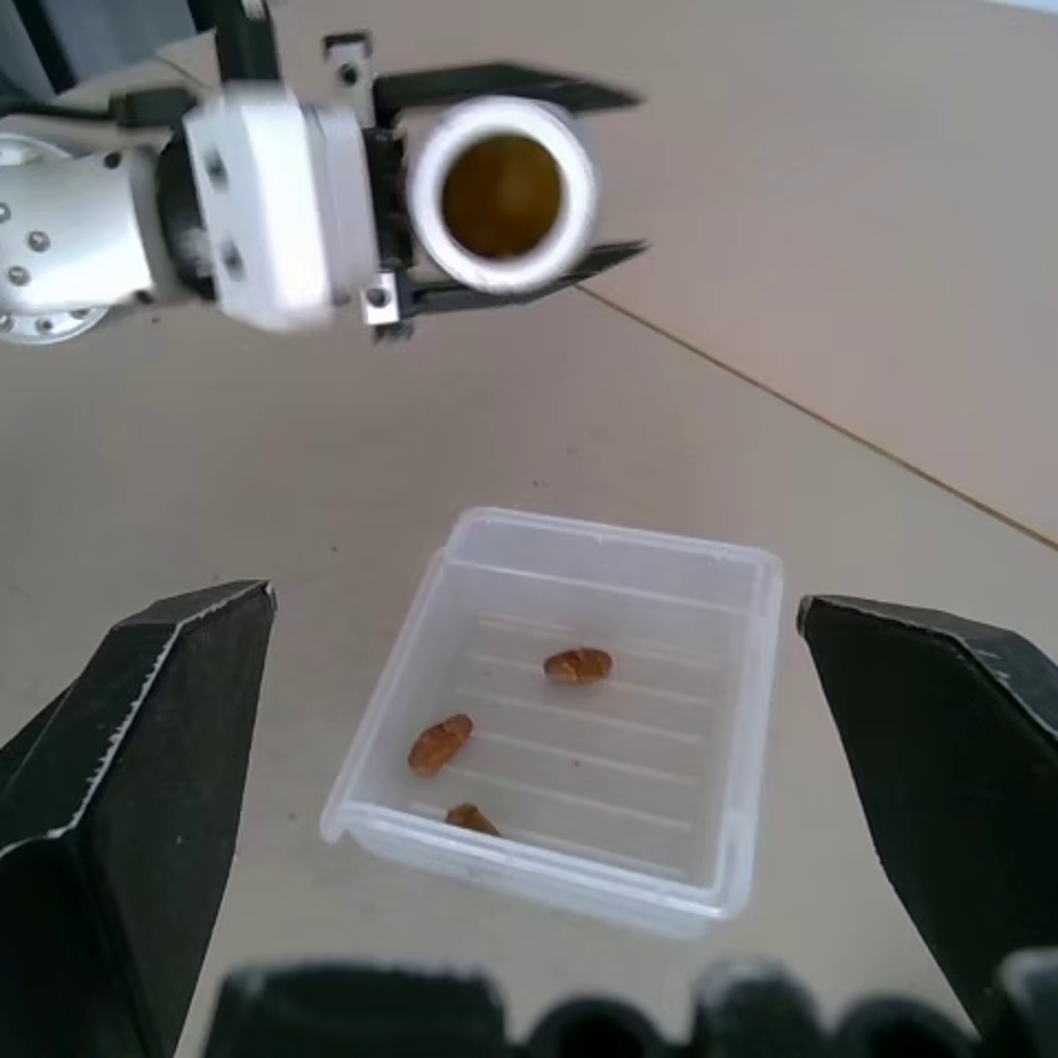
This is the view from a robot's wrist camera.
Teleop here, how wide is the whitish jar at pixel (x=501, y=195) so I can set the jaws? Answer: 4.6 centimetres
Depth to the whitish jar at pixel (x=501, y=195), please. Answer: 21.3 centimetres
